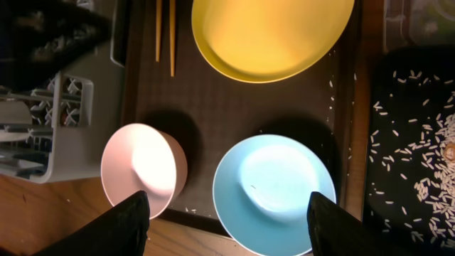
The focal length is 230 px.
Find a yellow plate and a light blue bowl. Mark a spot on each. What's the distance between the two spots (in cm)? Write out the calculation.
Yellow plate: pixel (270, 35), depth ≈ 27.4 cm
Light blue bowl: pixel (274, 186), depth ≈ 26.7 cm
Difference across the image ≈ 17.7 cm
Depth difference = 27.4 - 26.7 = 0.7 cm
Total distance = sqrt(difference across the image^2 + depth difference^2) = sqrt(17.7^2 + 0.7^2) = 17.7 cm
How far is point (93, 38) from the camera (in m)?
0.182
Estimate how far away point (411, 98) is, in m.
0.223
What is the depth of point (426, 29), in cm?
21.9
